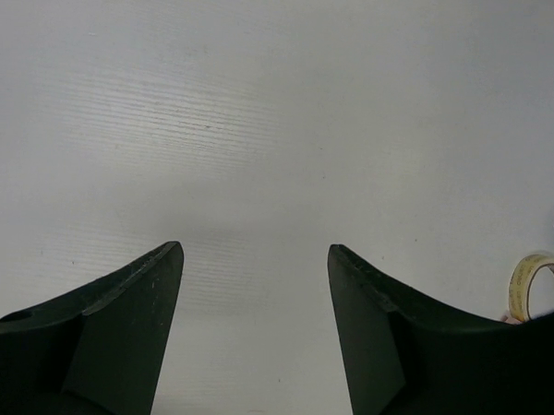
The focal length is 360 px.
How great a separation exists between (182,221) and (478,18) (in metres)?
0.34

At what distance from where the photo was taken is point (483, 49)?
0.36 m

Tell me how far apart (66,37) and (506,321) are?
0.50 m

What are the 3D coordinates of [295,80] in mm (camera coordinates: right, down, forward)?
(16, -111, 315)

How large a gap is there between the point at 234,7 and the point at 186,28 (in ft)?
0.14

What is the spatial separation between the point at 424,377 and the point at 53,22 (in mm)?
328

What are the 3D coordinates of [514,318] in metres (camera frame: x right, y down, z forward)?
(0.264, 0.123, 0.402)

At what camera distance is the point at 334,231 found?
34.0cm

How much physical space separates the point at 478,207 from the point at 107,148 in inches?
14.18

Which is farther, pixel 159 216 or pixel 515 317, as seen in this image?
pixel 515 317

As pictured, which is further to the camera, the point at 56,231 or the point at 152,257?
the point at 56,231

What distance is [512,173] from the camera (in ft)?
1.25

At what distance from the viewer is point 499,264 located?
1.287 feet

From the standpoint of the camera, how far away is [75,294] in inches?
3.46

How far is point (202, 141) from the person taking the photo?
0.30 meters

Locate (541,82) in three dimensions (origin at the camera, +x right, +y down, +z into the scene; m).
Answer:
(0.275, -0.130, 0.378)

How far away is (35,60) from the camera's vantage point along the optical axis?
26.5 cm

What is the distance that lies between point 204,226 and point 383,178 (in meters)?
0.17

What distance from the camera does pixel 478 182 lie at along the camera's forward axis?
373 mm

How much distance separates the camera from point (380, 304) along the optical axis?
8.4 cm

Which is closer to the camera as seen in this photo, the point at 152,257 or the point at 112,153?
the point at 152,257

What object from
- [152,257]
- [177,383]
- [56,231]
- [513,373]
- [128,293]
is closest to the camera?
[513,373]

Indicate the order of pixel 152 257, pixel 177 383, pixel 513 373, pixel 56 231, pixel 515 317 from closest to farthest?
pixel 513 373 → pixel 152 257 → pixel 56 231 → pixel 177 383 → pixel 515 317
